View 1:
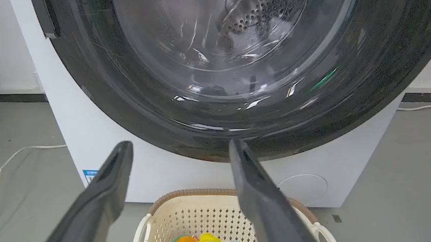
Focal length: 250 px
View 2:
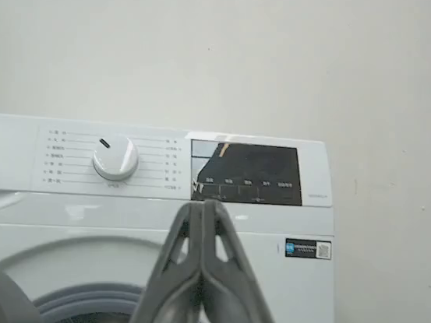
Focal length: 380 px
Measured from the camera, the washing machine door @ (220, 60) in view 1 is 40.7 cm away.
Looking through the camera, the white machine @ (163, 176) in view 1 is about 51.1 cm away.
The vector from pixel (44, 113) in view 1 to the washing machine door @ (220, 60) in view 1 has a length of 91.7 cm.
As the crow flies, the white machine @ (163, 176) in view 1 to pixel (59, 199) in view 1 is 33.7 cm.
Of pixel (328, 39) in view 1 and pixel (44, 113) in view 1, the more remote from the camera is pixel (44, 113) in view 1.
